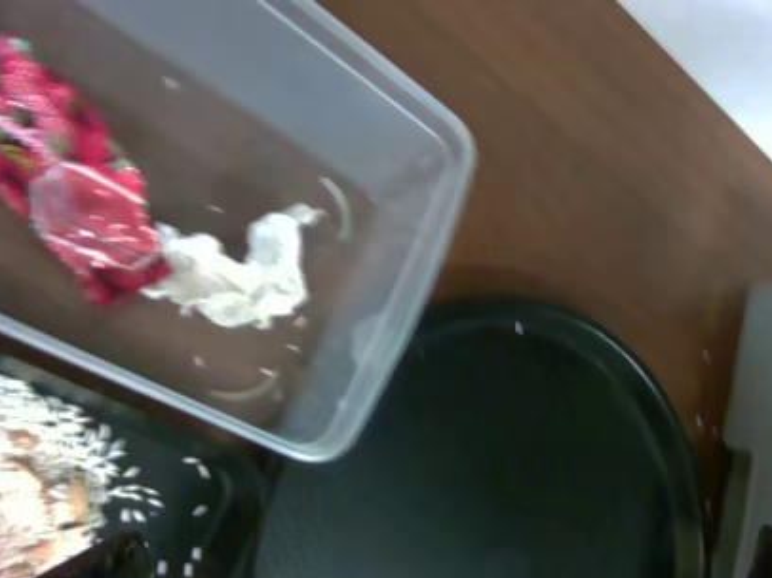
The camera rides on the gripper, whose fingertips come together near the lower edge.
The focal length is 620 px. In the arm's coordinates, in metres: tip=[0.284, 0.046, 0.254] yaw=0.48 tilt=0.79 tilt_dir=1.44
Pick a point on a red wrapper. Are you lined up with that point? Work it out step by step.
Red wrapper: pixel (12, 115)
Spot straight below the gripper: (198, 476)
Error right in the image ≈ -0.098 m
Error up in the image ≈ 0.167 m
Image right, in the arm's axes = (cos(yaw), sin(yaw)) = (cos(0.48), sin(0.48)) = (0.887, 0.462)
Image up, in the arm's axes = (-sin(yaw), cos(yaw)) = (-0.462, 0.887)
Move = error right × image right + error up × image up = -0.098 × (0.887, 0.462) + 0.167 × (-0.462, 0.887) = (-0.164, 0.103) m
Target = tip + move = (0.284, 0.046) + (-0.164, 0.103) = (0.120, 0.149) m
Length of the move = √((-0.164)² + 0.103²) = 0.194 m
Lined up (within 0.02 m)? 0.194 ≥ 0.02, so no
